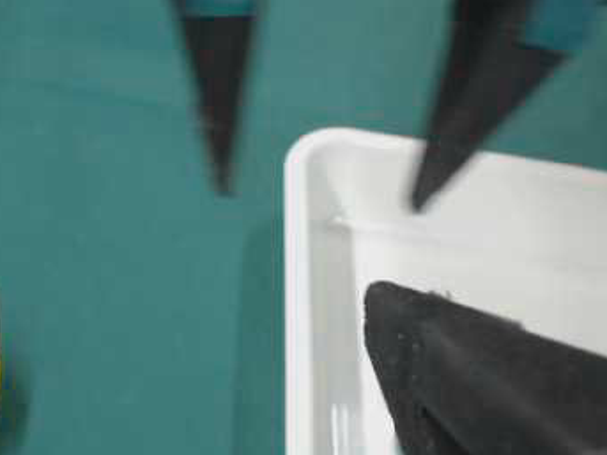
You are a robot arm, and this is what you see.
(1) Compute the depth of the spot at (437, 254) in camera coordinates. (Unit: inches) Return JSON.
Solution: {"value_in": 21.3}
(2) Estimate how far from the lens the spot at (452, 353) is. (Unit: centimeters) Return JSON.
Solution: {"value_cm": 12.0}
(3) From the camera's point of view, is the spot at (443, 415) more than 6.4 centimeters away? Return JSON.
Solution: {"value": true}
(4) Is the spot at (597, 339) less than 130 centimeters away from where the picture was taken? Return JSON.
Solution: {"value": true}
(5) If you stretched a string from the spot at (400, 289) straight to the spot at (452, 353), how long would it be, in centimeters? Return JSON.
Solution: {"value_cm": 2.5}
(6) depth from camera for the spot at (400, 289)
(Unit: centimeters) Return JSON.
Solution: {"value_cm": 14.4}
